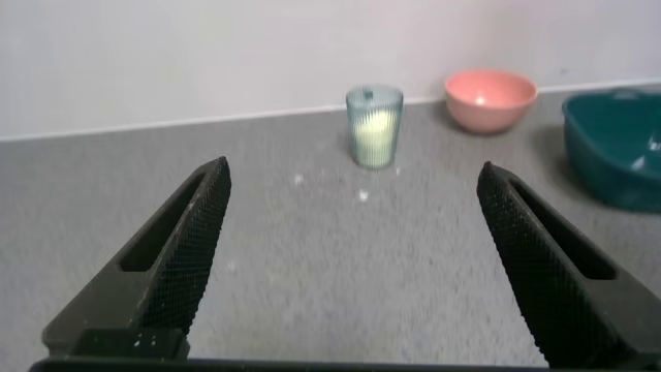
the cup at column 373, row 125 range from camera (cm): 48
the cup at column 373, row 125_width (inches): 3
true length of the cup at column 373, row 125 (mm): 129
